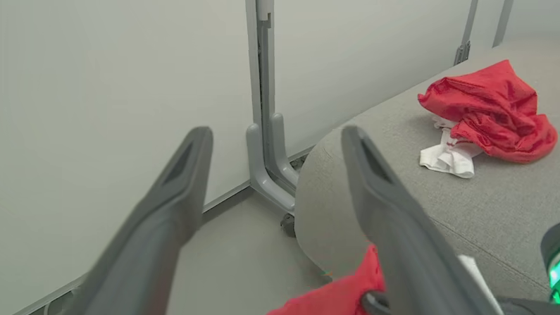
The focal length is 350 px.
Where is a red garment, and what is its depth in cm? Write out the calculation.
Location: (486, 99)
Edges: (459, 76), (533, 160)
Apparent size = sqrt((533 - 459)^2 + (160 - 76)^2) = 112 px
True size: about 15.5 cm
Distance = focal length * true size / apparent size = 350 * 15.5 / 112 = 48.4 cm
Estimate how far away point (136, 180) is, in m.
0.686
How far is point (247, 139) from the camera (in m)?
0.861
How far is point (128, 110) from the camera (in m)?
0.625
